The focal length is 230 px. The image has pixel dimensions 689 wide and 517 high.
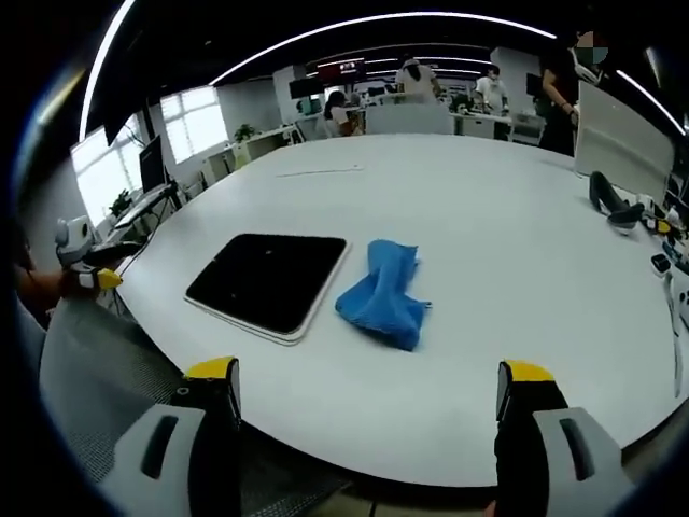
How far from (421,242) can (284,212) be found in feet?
0.899

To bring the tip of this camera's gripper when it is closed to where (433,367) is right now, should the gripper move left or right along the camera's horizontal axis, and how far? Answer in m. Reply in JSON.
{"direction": "right", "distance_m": 0.053}

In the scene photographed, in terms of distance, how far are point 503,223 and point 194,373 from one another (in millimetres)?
407

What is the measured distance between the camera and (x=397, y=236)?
12.30 inches

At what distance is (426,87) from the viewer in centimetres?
166.6

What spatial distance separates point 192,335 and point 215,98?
5716 millimetres

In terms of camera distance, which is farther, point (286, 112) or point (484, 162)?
point (286, 112)

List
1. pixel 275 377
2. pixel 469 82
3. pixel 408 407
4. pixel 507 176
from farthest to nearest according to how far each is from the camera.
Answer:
pixel 469 82, pixel 507 176, pixel 275 377, pixel 408 407

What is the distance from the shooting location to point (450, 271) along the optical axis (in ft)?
0.807

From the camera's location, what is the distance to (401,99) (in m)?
1.739

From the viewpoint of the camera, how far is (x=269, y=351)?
0.648ft

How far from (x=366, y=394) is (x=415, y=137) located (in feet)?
3.465

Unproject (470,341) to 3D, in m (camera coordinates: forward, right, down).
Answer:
(0.176, 0.104, 0.072)

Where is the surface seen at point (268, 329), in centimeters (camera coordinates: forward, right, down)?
(20.9, -8.8, 6.7)

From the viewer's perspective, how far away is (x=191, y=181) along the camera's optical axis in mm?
3691

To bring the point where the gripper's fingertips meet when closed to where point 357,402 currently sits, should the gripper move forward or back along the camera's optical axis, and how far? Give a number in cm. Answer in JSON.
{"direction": "forward", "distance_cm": 2.5}

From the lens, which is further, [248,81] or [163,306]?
[248,81]

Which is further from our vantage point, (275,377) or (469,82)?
(469,82)

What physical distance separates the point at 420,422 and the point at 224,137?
5749 millimetres

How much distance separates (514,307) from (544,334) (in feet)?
0.154

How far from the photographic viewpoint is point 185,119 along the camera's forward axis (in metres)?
3.005

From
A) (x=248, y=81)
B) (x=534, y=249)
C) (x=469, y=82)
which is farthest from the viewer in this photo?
(x=248, y=81)

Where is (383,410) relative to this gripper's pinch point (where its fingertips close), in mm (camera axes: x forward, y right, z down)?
(17, 10, 58)

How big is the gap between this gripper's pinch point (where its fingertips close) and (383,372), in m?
0.057

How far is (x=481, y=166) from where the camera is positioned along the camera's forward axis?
53.1cm

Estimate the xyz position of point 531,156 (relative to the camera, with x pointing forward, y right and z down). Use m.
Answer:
(0.641, 0.714, -0.429)

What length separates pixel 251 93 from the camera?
3.970 m
